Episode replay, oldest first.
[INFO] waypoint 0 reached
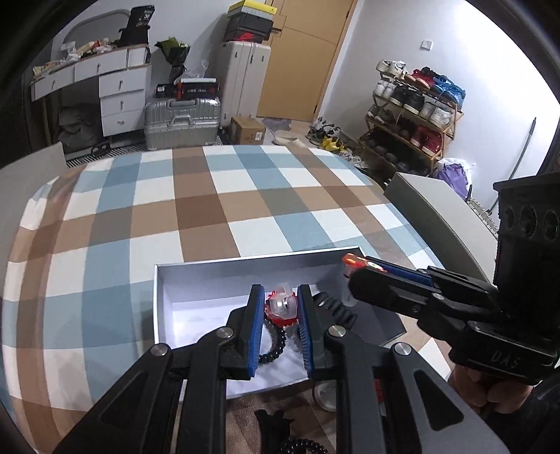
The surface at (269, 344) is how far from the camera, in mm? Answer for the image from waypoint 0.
176 mm
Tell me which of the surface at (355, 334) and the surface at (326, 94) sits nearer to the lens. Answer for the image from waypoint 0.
the surface at (355, 334)
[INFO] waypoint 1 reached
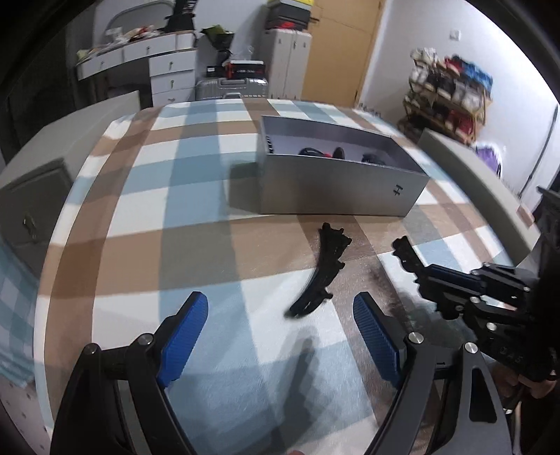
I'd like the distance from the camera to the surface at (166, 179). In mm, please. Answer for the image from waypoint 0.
299 mm
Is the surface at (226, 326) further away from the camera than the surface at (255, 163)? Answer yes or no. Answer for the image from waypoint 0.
no
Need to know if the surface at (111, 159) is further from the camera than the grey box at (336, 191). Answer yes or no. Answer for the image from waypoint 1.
yes
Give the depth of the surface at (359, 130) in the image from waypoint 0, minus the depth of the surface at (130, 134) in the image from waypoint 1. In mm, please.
1475 mm
